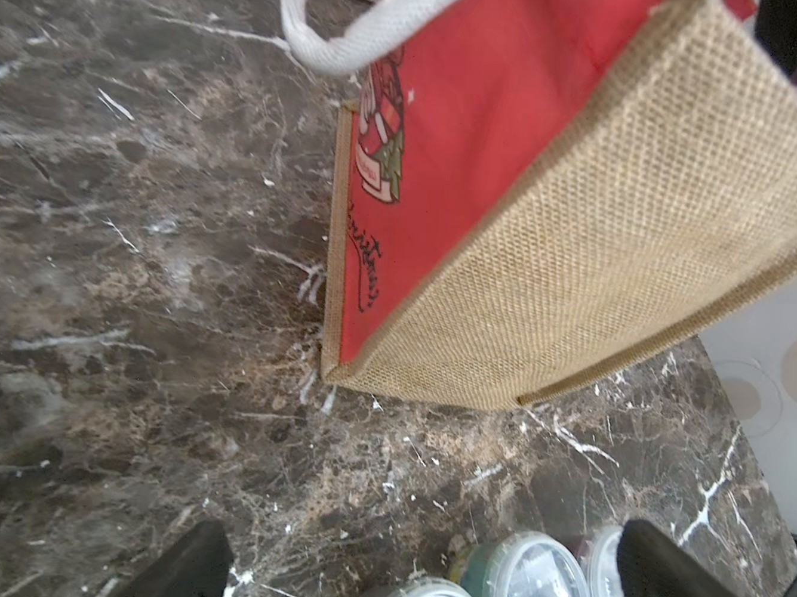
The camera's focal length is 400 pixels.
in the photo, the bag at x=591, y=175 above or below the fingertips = above
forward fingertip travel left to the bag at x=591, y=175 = 7.3 centimetres
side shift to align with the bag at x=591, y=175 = right: 5.5 centimetres
